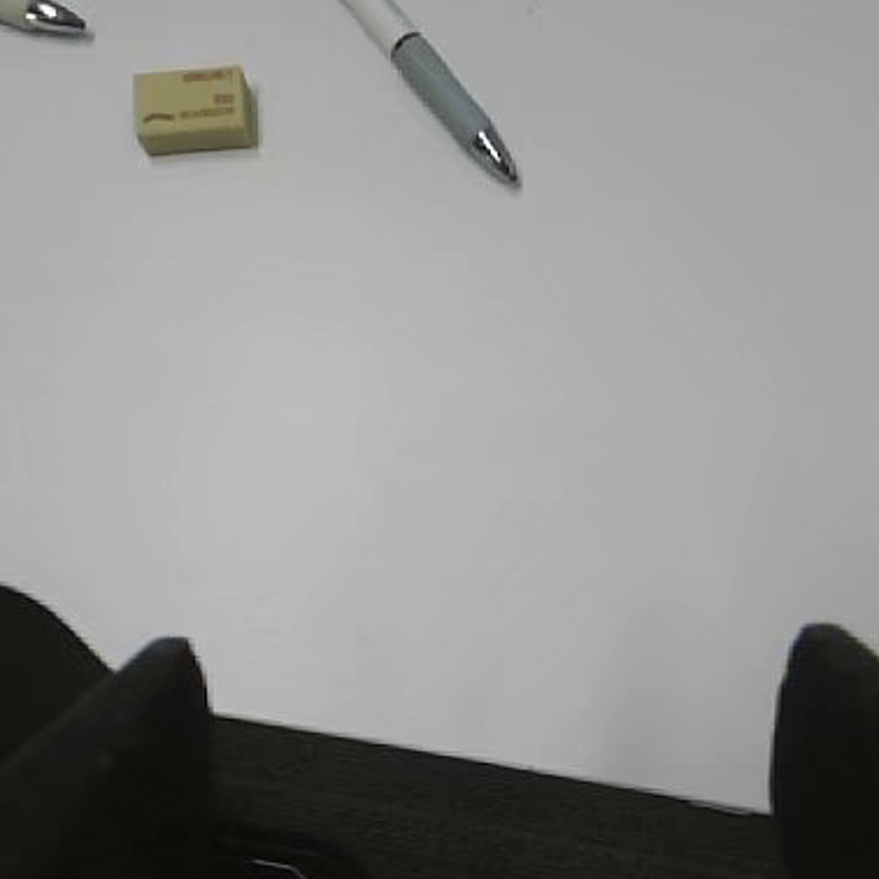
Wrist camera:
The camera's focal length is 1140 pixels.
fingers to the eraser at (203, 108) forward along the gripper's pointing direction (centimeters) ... 25.0
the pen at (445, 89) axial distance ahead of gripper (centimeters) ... 25.4
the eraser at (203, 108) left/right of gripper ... left
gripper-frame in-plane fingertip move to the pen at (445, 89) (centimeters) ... left: 1.0, up: 3.8
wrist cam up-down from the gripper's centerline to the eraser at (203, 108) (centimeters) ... up: 3.3
